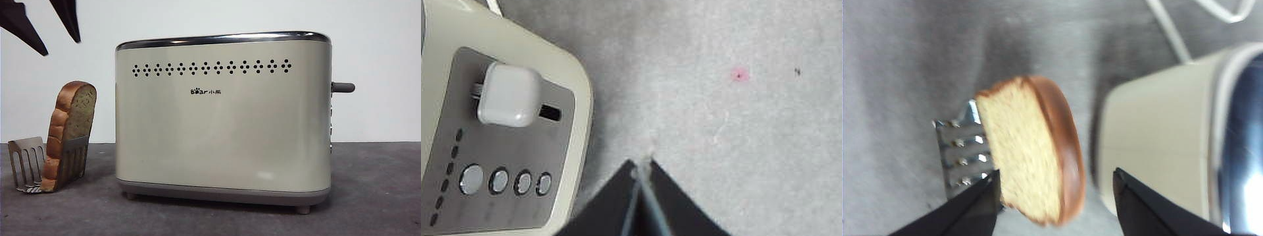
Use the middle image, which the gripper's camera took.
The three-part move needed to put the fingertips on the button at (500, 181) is 7.5 cm to the left, 7.3 cm down and 10.5 cm forward.
